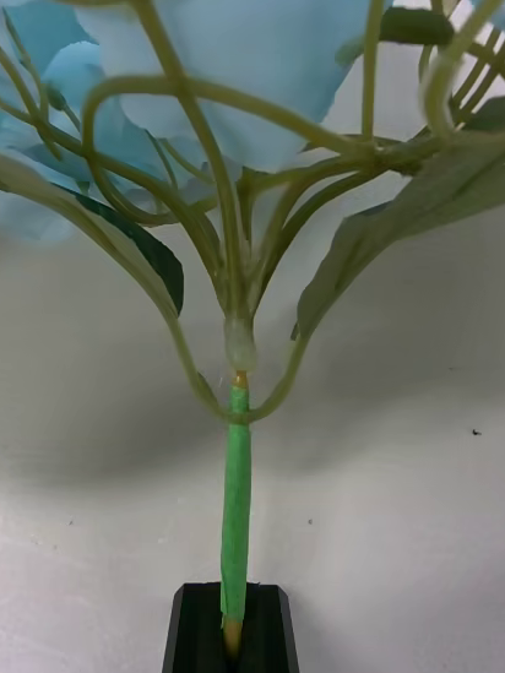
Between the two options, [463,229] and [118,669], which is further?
[463,229]

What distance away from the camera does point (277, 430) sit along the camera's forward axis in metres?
0.113

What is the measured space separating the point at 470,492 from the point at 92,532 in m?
0.087

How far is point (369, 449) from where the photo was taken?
0.367 feet

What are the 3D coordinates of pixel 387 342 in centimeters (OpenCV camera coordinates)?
(3.3, 0.2, 11.8)

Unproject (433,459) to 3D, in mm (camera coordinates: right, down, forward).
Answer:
(42, 28, 111)

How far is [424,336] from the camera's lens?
118 millimetres

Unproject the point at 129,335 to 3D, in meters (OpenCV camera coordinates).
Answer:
(-0.031, 0.000, 0.119)

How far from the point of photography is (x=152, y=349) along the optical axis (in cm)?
11.8

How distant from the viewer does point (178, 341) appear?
0.385 ft

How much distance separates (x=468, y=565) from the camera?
0.106m

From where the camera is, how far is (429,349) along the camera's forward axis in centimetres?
11.7

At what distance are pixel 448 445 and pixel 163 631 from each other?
0.077 meters

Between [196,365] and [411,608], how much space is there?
73 millimetres

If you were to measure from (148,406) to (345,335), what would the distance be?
5.1 centimetres

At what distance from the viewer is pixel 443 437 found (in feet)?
0.369

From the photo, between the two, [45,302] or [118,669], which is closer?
[118,669]

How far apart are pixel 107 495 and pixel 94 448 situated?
0.46 inches

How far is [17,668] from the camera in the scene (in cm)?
10.1

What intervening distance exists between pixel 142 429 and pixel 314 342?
4.6 centimetres
